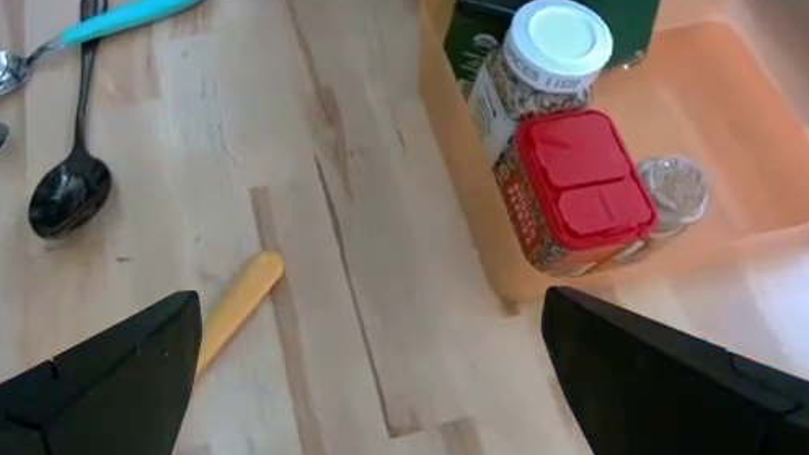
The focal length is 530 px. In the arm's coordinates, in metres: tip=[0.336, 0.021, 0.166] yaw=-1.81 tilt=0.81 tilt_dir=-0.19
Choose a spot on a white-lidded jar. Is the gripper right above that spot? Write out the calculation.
White-lidded jar: at (550, 75)
Going straight down, the gripper lands at: (372, 415)
Error right in the picture ≈ 0.076 m
Error up in the picture ≈ 0.123 m
Picture right, in the arm's axes = (cos(yaw), sin(yaw)) = (cos(-1.81), sin(-1.81)) = (-0.237, -0.972)
Picture up, in the arm's axes = (-sin(yaw), cos(yaw)) = (0.972, -0.237)
Move = error right × picture right + error up × picture up = 0.076 × (-0.237, -0.972) + 0.123 × (0.972, -0.237) = (0.102, -0.103) m
Target = tip + move = (0.336, 0.021) + (0.102, -0.103) = (0.438, -0.082) m
Distance to move = √(0.102² + (-0.103)²) = 0.145 m
Lined up (within 0.02 m)? 0.145 ≥ 0.02, so no
